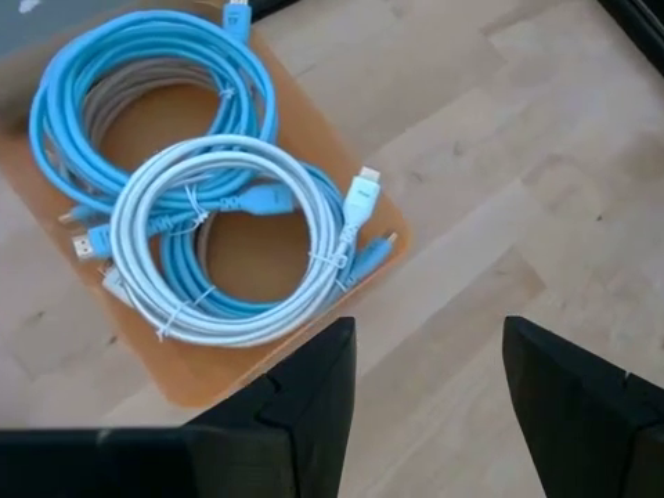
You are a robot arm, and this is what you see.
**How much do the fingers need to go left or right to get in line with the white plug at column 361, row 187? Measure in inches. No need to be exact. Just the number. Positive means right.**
-1

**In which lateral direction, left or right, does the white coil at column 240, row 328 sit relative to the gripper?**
left

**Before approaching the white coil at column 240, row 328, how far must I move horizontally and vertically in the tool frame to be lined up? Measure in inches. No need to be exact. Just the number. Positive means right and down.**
-4, 3

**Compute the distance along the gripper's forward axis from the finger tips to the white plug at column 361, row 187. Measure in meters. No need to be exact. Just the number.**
0.20

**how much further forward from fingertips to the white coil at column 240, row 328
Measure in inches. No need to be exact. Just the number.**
6

